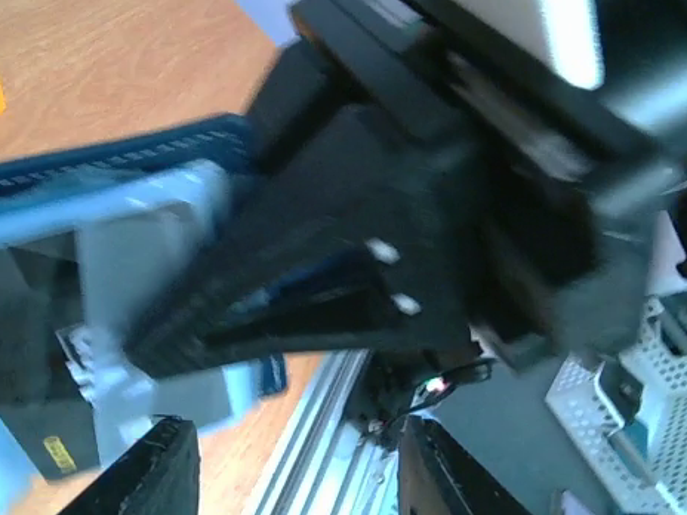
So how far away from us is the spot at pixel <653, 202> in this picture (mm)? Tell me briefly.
The camera sees the spot at pixel <653, 202> at a depth of 90 millimeters.
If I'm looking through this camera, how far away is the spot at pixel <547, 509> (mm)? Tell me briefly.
The distance from the camera to the spot at pixel <547, 509> is 725 millimeters.
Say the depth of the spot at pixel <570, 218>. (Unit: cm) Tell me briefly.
Seen from the camera, the spot at pixel <570, 218> lies at a depth of 9.8 centimeters.
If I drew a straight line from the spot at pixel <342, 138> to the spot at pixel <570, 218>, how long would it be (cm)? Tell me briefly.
Going straight from the spot at pixel <342, 138> to the spot at pixel <570, 218> covers 4.1 centimeters.
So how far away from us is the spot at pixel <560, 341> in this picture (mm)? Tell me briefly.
The spot at pixel <560, 341> is at a depth of 119 millimeters.
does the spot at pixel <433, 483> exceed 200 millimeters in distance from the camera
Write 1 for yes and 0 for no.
0
